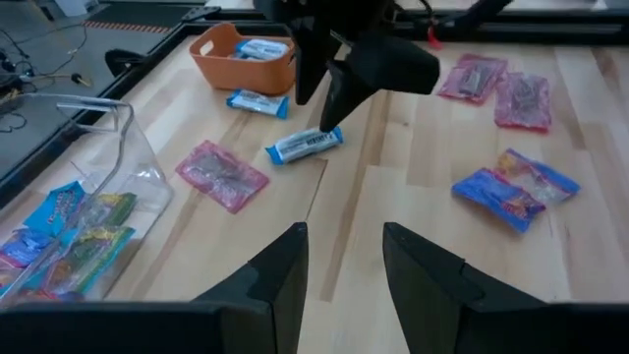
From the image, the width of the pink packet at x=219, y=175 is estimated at 5.4 cm.
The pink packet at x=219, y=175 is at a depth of 36.3 cm.
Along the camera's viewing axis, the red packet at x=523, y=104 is 38.3 cm out.
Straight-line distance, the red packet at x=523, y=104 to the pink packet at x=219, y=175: 37.3 cm.
